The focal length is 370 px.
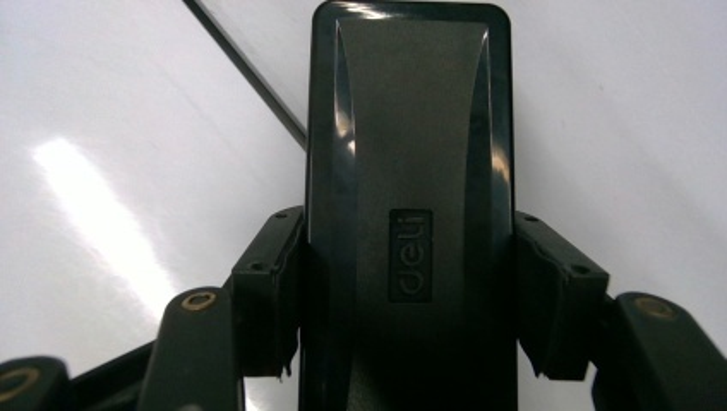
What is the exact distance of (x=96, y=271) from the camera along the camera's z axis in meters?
0.11

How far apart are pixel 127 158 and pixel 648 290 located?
0.18 metres

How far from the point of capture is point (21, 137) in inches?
4.59

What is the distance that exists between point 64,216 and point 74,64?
5.0 centimetres

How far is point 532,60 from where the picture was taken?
0.447 ft

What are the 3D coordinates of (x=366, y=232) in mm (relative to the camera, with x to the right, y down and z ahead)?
(1, 5, 76)

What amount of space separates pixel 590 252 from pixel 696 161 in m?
0.06

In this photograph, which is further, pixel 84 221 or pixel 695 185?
pixel 695 185

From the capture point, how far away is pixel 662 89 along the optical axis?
139 mm

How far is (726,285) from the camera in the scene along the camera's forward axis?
0.13 m

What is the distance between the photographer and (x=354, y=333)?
0.244 feet

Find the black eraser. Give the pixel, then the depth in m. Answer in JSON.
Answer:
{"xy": [408, 172], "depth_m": 0.078}

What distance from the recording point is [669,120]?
0.14 metres

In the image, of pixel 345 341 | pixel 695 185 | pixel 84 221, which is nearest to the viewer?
pixel 345 341

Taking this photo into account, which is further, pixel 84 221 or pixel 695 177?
pixel 695 177

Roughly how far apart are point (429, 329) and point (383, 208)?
0.03m

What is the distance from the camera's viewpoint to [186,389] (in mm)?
45

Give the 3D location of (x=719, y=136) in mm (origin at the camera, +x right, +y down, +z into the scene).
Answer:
(133, -26, 138)
